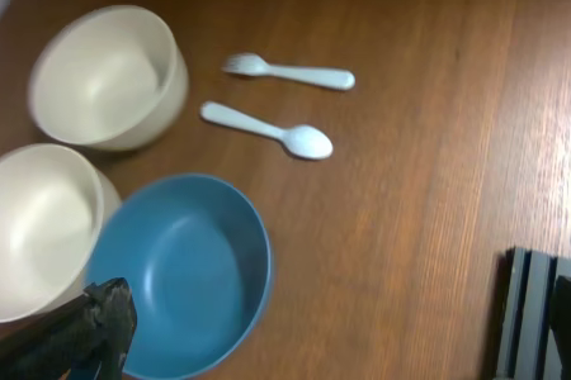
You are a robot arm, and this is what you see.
If this photo were printed on thin paper, held up to a light and viewed from the back, on which side would the blue bowl at pixel (184,245) be: right or left? right
If the gripper slid straight sideways into the fork at pixel (246,63), which side of the fork at pixel (246,63), as the camera sees it, would not take the hit, right or left? left
